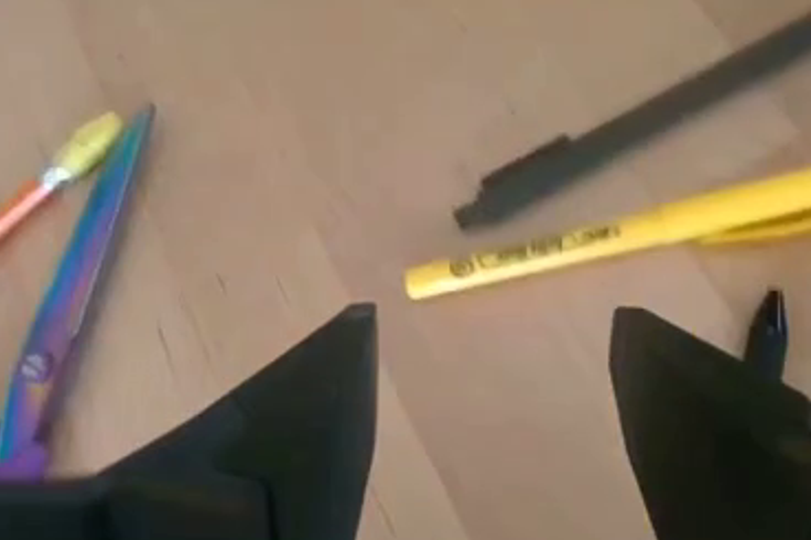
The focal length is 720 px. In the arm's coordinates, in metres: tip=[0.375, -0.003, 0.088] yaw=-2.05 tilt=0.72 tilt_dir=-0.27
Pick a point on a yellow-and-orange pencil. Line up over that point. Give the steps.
Yellow-and-orange pencil: pixel (82, 153)
Spot straight below the gripper: (533, 408)
Error right in the picture ≈ -0.144 m
Error up in the picture ≈ 0.083 m
Picture right, in the arm's axes = (cos(yaw), sin(yaw)) = (cos(-2.05), sin(-2.05)) = (-0.461, -0.887)
Picture up, in the arm's axes = (-sin(yaw), cos(yaw)) = (0.887, -0.461)
Move = error right × picture right + error up × picture up = -0.144 × (-0.461, -0.887) + 0.083 × (0.887, -0.461) = (0.140, 0.089) m
Goal = tip + move = (0.375, -0.003) + (0.140, 0.089) = (0.515, 0.086) m
Length of the move = √(0.140² + 0.089²) = 0.166 m
Lined up already (within 0.02 m)? 0.166 ≥ 0.02, so no
